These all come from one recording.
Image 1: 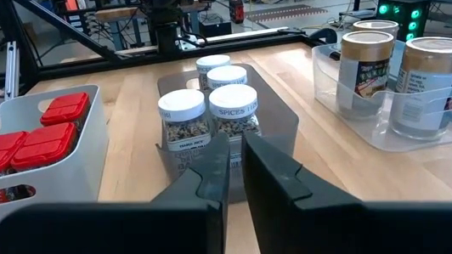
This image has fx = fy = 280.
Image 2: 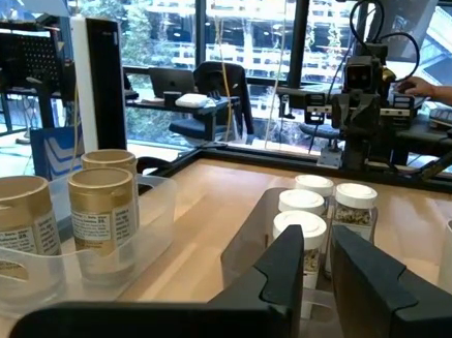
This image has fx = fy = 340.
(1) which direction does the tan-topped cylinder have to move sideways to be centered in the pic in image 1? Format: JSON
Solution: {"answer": "left"}
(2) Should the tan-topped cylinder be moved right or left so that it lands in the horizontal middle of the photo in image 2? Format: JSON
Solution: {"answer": "right"}
